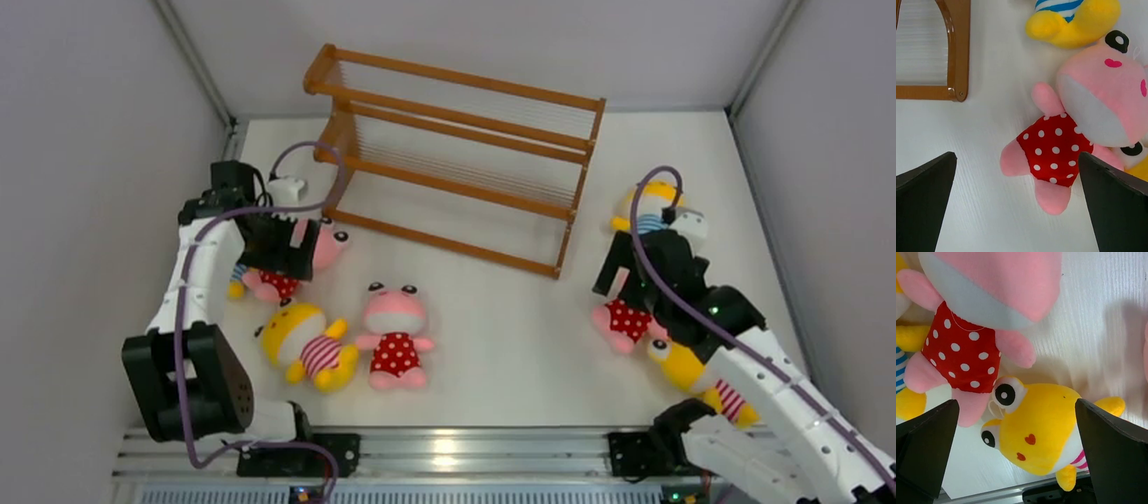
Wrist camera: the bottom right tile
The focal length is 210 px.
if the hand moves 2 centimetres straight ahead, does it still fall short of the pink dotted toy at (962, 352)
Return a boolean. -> True
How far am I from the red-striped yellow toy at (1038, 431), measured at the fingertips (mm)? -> Around 66 millimetres
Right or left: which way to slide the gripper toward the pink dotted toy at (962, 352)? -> Left
